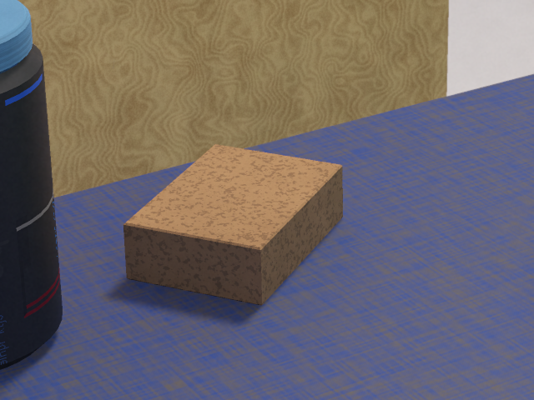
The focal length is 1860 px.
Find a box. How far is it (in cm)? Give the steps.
Position in the image: (234, 223)
Edge pixels: (141, 208), (322, 238)
Span in the image = sqrt((322 - 141)**2 + (238 - 208)**2) = 183 px
Actual span ~ 8.7 cm
Distance from the camera = focal length * actual span / span in the image = 1860 * 8.7 / 183 = 88.4 cm
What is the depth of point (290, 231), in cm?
82.8
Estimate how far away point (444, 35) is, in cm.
133.7
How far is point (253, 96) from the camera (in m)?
1.270
